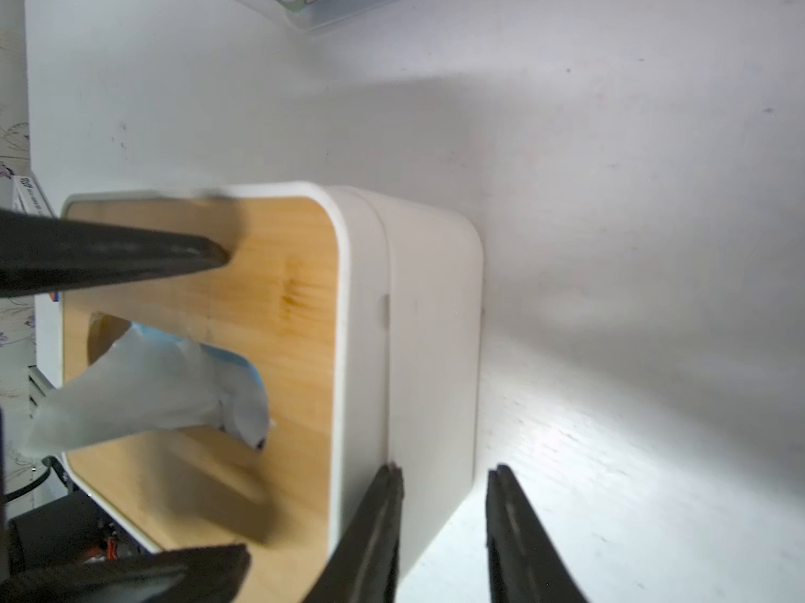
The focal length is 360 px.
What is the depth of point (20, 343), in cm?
53.2
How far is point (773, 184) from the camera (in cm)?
10.1
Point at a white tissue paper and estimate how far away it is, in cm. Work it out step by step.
Position in the image: (161, 382)
Endpoints: (140, 325), (144, 431)
Size in the image = √((144 − 140)² + (431 − 325)²) = 106 px
True size ≈ 3.9 cm
Distance from the camera = focal length × true size ÷ size in the image = 360 × 3.9 ÷ 106 = 13.2 cm
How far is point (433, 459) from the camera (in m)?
0.120
